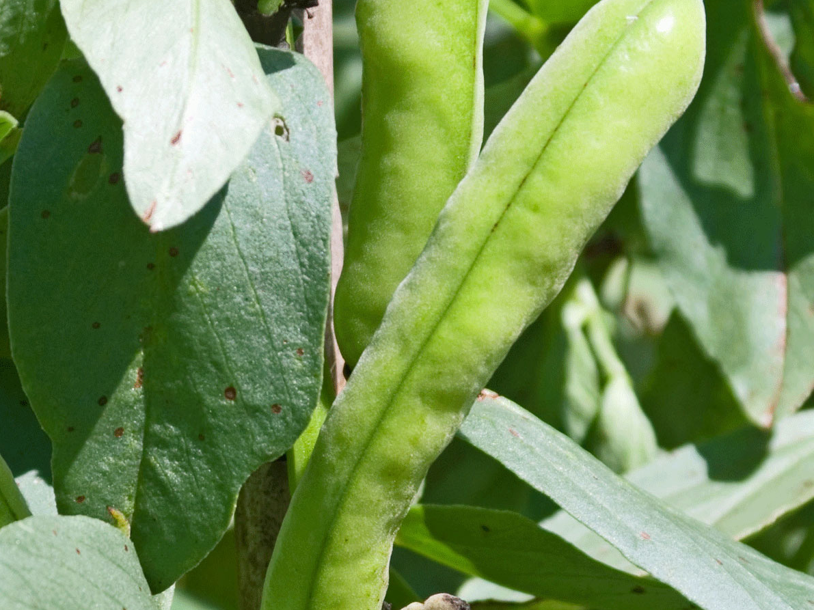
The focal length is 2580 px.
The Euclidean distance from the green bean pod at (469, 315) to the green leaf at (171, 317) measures 5 cm.
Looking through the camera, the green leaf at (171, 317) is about 39 cm away.
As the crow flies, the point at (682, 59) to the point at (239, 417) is 8 cm.
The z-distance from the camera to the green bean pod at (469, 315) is 38 cm.
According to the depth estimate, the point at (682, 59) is 38 cm from the camera.
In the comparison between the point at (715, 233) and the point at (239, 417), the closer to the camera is the point at (239, 417).
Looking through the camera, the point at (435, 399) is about 38 cm away.
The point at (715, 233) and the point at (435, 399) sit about 21 cm from each other.
